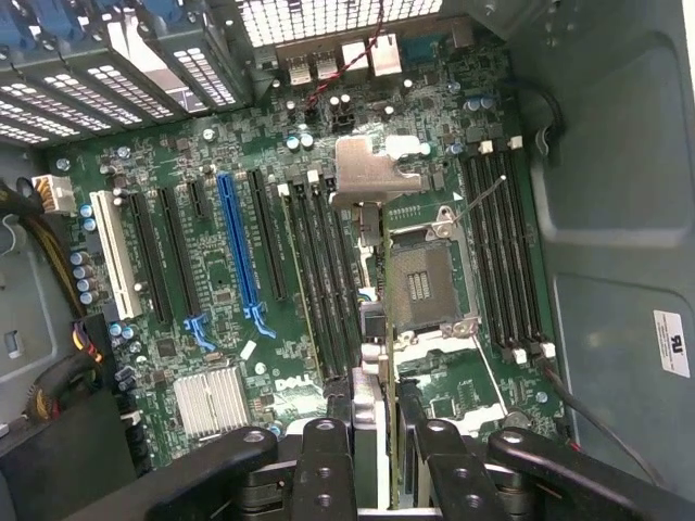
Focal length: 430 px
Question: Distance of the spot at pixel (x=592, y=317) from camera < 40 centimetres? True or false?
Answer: true

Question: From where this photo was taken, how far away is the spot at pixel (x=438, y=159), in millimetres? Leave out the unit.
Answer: 294

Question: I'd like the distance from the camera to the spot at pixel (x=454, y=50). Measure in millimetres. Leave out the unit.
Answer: 275

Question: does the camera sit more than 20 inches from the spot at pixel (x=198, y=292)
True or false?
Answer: false

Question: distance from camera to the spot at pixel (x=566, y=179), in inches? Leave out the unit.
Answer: 10.3

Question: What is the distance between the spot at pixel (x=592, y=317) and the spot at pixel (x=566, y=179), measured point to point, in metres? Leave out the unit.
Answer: 0.086

